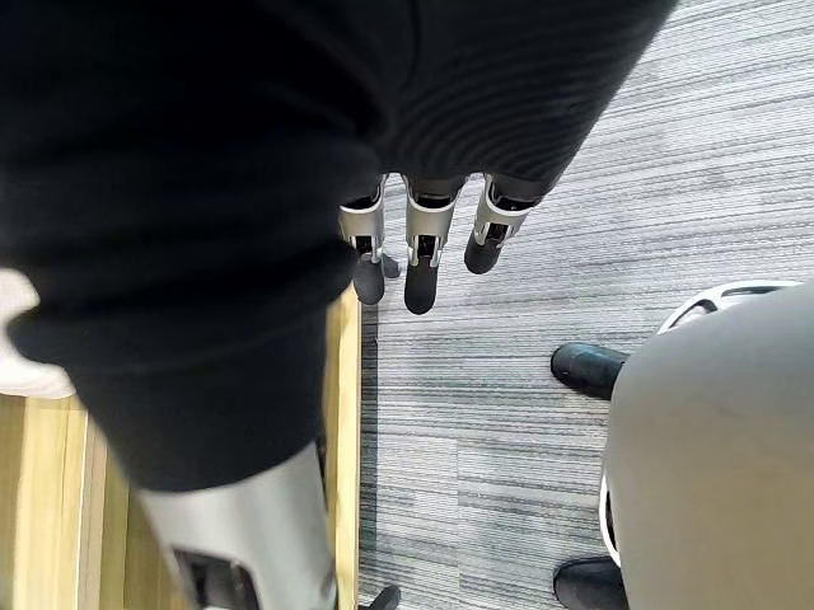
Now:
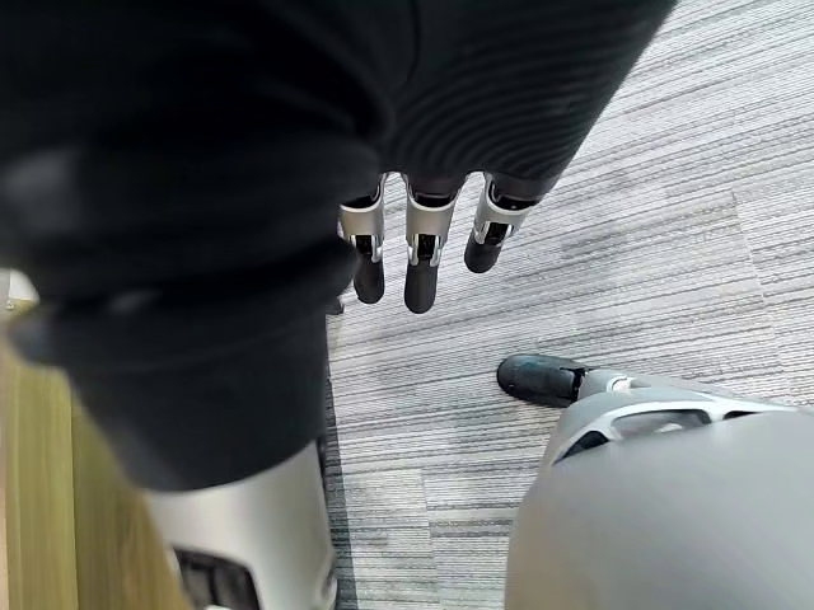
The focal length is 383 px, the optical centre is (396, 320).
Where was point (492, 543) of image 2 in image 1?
[519, 520]
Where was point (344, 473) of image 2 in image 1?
[379, 432]
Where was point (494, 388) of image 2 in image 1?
[544, 373]
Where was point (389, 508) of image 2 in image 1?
[420, 472]
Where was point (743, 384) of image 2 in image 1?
hidden
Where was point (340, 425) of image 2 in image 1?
[381, 386]
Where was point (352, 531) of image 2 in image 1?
[380, 488]
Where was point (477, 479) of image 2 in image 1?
[513, 458]
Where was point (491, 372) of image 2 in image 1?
[544, 357]
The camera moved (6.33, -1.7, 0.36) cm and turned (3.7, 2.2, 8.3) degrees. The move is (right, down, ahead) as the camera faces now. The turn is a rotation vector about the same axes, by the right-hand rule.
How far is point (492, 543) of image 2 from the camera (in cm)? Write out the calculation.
Same point in image 1: (519, 520)
Lens distortion: small
Without the rotation = (519, 520) rotated by (-3.7, -2.2, -8.3) degrees = (537, 530)
Shift in x = 537 − 492 = 45 px
Pixels from centre = 537 − 396 = 141 px
Depth = (focal length × move right − pixels from centre × move ahead) ÷ shift = (383 × 6.33 − 141 × 0.36) ÷ 45 = (2424.39 − 50.76) ÷ 45 = 2373.63 ÷ 45 = 52.7 cm
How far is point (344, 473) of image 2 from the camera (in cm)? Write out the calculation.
Same point in image 1: (379, 432)
Lens distortion: small
Without the rotation = (379, 432) rotated by (-3.7, -2.2, -8.3) degrees = (382, 462)
Shift in x = 382 − 344 = 38 px
Pixels from centre = 382 − 396 = -14 px
Depth = (focal length × move right − pixels from centre × move ahead) ÷ shift = (383 × 6.33 − (-14) × 0.36) ÷ 38 = (2424.39 − (-5.04)) ÷ 38 = 2429.43 ÷ 38 = 63.9 cm
